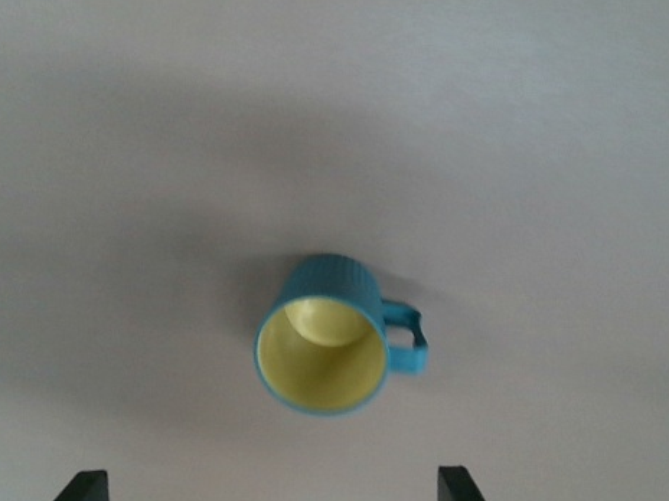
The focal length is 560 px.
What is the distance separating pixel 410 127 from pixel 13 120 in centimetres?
29.3

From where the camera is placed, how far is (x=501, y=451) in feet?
1.480

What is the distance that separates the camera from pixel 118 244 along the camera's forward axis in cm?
42.8

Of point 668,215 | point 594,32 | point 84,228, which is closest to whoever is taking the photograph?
point 594,32

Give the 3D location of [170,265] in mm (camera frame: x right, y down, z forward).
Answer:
(-128, 12, 430)

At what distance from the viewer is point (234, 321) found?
0.439 metres

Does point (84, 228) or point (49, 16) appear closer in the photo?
point (49, 16)

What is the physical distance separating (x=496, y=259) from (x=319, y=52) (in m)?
0.193

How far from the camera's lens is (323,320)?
16.88 inches

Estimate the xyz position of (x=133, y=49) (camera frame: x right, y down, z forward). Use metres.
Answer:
(-0.141, -0.141, 0.390)

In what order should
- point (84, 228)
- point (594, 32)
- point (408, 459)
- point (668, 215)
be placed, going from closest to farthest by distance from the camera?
point (594, 32)
point (668, 215)
point (84, 228)
point (408, 459)

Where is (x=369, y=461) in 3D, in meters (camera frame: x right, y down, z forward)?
(0.029, 0.178, 0.463)

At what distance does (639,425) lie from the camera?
1.432 feet

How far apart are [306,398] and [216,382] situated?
0.122 meters

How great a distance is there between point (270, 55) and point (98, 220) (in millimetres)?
182

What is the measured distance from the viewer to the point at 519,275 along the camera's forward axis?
1.353ft

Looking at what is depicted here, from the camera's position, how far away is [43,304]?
0.447m

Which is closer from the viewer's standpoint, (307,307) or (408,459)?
(307,307)

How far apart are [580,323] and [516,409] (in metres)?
0.084

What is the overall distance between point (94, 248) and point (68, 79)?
0.414 feet

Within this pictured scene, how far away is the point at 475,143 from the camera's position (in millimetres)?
391

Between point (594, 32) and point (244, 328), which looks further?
point (244, 328)

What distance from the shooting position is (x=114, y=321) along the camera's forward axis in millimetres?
446
